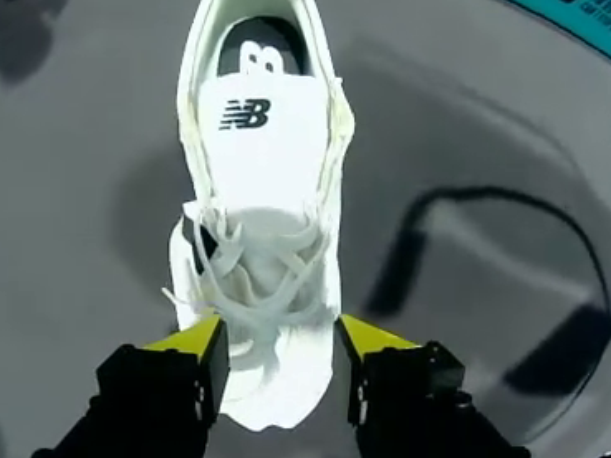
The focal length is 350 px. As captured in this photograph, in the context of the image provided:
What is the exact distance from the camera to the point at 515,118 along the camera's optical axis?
284 mm

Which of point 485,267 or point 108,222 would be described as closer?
point 108,222

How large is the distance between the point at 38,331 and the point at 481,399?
1.286ft

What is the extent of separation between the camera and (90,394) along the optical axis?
22.4cm

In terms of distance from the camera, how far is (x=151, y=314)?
23.4 centimetres

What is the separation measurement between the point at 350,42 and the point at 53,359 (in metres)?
0.362

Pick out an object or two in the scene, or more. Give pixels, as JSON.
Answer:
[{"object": "dark insole", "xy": [252, 47]}]

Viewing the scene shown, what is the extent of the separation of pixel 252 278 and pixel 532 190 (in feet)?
0.920

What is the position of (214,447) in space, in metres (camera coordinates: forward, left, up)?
(0.239, 0.069, -0.180)

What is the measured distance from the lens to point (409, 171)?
265 mm

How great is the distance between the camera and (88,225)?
22.7 centimetres

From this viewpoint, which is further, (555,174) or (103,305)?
(555,174)

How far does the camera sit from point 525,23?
0.292 metres

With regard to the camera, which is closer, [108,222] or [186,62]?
[186,62]

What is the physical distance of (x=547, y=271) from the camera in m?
0.287

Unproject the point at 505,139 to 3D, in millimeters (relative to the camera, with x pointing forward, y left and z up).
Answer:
(281, -188, 78)

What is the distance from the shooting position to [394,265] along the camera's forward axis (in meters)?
0.262

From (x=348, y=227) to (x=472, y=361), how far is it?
17.0cm
